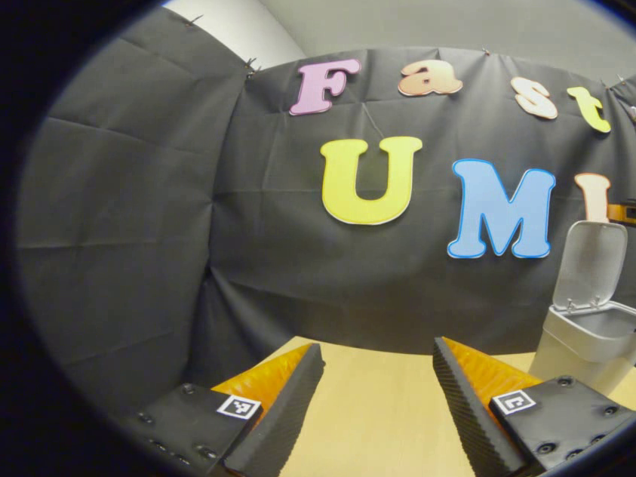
Camera distance of pixel (553,104)?
Options: 50.1 cm | 23.3 cm
Answer: 50.1 cm
Which has more distance from the camera: pixel (204,370) or the wooden table located at (381,411)?
Options: the wooden table located at (381,411) | pixel (204,370)
Answer: pixel (204,370)
In this picture, how far from the camera is pixel (385,258)?
Options: 36.1 cm | 157.0 cm | 75.3 cm
Answer: 75.3 cm
how far away is pixel (360,235) from the camera in this shot
Options: 142.8 cm | 78.7 cm
Answer: 78.7 cm
How far does the camera sit from pixel (179,247)?
Options: 61.2 cm | 40.7 cm | 27.1 cm | 92.0 cm
Answer: 92.0 cm
Looking at this photo, what's the depth of pixel (171,228)?
Options: 234.4 cm | 88.7 cm | 381.0 cm | 144.2 cm
Answer: 88.7 cm
